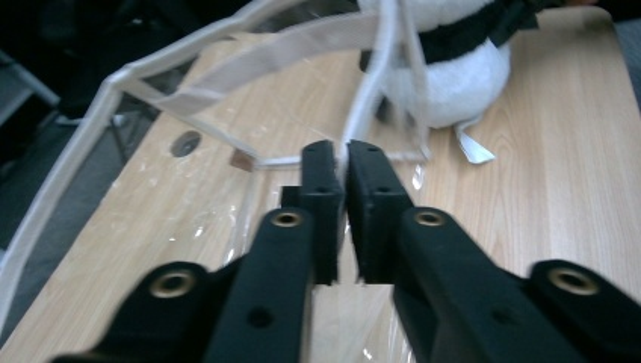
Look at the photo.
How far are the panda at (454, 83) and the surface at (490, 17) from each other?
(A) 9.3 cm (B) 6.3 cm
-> B
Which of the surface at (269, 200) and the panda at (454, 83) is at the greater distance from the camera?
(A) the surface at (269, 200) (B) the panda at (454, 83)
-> A
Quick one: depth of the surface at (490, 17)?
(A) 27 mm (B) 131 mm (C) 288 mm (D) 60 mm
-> C
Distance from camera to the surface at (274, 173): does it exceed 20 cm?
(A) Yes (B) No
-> A
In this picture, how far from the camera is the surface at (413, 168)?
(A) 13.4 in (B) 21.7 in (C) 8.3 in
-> A
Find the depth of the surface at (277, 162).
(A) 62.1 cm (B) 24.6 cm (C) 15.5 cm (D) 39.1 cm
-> D
